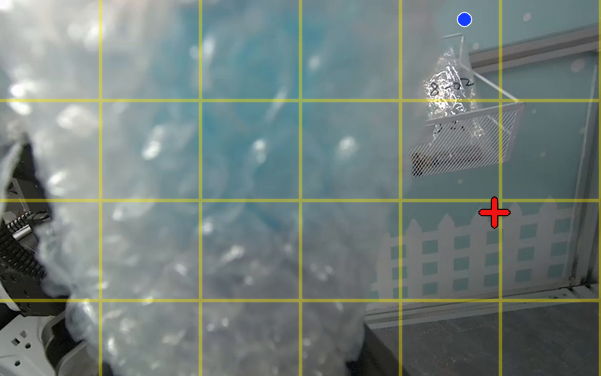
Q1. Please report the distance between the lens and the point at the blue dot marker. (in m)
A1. 0.524 m

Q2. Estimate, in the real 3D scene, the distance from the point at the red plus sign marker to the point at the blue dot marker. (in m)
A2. 0.341 m

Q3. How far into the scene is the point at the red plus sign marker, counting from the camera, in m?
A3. 0.677 m

